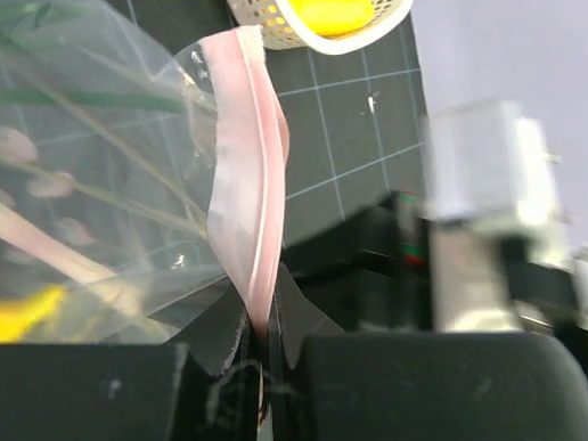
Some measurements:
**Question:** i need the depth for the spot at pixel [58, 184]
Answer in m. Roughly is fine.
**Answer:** 0.30 meters

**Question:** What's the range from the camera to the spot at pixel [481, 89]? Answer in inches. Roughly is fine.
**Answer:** 27 inches

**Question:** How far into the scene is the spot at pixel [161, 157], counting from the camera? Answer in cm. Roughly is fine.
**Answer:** 33 centimeters

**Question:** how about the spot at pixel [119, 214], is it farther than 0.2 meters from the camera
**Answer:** yes

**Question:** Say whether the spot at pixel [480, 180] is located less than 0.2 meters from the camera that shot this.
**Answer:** yes

